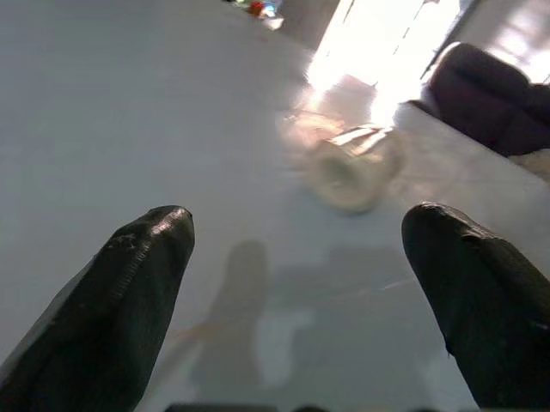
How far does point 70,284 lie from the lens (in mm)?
64

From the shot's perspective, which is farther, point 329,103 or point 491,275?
point 329,103

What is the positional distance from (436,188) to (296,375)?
1.059 ft

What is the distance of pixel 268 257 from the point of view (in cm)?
21.4

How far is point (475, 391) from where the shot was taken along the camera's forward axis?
71mm

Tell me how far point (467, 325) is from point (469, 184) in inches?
18.19

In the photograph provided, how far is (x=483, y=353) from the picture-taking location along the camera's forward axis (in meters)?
0.07

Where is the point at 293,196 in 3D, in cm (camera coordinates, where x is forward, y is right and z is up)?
(27.6, 1.3, 0.6)

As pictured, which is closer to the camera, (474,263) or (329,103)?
(474,263)

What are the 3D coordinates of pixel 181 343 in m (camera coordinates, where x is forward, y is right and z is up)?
(0.153, -0.042, -0.061)

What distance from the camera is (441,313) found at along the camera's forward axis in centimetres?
8.3

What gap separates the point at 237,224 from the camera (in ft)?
0.74

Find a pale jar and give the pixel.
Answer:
[352, 167]

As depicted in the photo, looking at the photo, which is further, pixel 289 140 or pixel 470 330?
pixel 289 140

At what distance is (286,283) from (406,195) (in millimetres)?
210

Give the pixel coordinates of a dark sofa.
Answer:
(490, 98)

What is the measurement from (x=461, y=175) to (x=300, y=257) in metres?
0.37

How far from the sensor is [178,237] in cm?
9.1

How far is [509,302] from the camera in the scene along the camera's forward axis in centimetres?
6.3
